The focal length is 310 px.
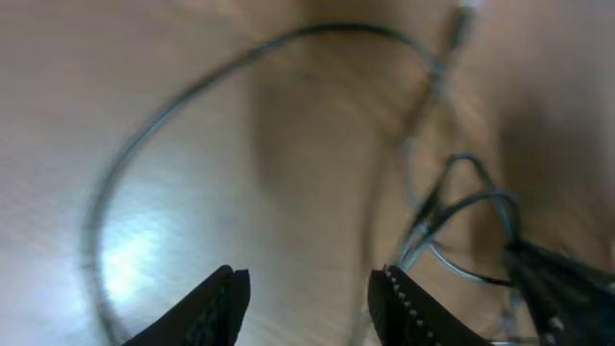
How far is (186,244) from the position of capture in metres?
0.209

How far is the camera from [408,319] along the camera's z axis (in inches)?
2.48

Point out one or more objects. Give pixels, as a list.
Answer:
- blurred cable [193, 91]

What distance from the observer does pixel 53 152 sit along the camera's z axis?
0.597 feet

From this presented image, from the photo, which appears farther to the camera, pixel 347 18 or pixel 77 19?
pixel 347 18

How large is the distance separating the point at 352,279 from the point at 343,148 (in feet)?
0.339

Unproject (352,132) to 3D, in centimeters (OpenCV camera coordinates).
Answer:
(3.1, -3.1, 23.2)

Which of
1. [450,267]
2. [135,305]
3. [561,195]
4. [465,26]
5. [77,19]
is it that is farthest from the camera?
[561,195]

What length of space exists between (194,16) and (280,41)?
5.6 centimetres

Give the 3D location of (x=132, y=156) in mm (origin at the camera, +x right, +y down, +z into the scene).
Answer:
(-111, -11, 194)

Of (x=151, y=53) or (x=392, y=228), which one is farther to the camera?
(x=392, y=228)

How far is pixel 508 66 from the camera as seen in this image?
26.6 centimetres

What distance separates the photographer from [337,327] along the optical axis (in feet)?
0.812

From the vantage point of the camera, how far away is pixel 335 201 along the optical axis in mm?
235

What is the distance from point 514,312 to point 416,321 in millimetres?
313

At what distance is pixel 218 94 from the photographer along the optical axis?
20.4 centimetres

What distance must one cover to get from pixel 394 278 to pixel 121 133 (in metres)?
0.184

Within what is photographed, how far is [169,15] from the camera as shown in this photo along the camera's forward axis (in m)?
0.191
